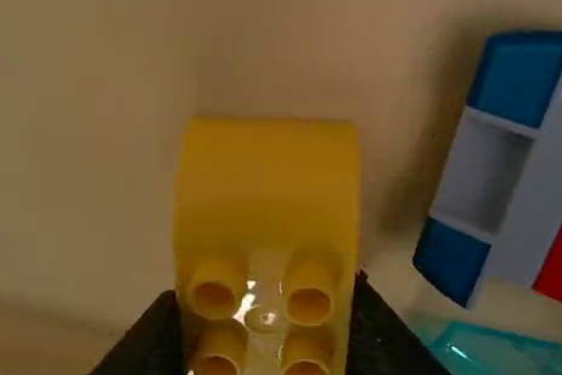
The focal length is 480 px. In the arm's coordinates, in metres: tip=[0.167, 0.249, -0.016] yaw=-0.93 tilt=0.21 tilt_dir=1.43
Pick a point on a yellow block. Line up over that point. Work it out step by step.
Yellow block: pixel (267, 184)
Going straight down, the gripper lands at: (264, 311)
Error right in the picture ≈ 0.001 m
Error up in the picture ≈ 0.029 m
Picture right, in the arm's axes = (cos(yaw), sin(yaw)) = (cos(-0.93), sin(-0.93)) = (0.598, -0.802)
Picture up, in the arm's axes = (-sin(yaw), cos(yaw)) = (0.802, 0.598)
Move = error right × picture right + error up × picture up = 0.001 × (0.598, -0.802) + 0.029 × (0.802, 0.598) = (0.024, 0.017) m
New position = tip + move = (0.167, 0.249) + (0.024, 0.017) = (0.191, 0.266) m
Length of the move = √(0.024² + 0.017²) = 0.029 m
Lined up to begin with (within 0.02 m)? 0.029 ≥ 0.02, so no
